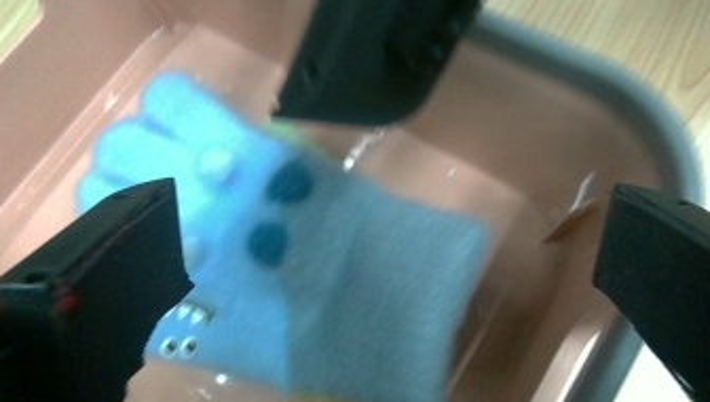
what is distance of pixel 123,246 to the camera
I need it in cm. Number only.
6.5
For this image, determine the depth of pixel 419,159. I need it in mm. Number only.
210
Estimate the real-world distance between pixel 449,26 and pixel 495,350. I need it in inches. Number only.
5.7
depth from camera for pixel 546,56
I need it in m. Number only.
0.124
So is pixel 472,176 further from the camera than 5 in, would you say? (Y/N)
Y
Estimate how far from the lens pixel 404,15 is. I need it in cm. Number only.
6.2
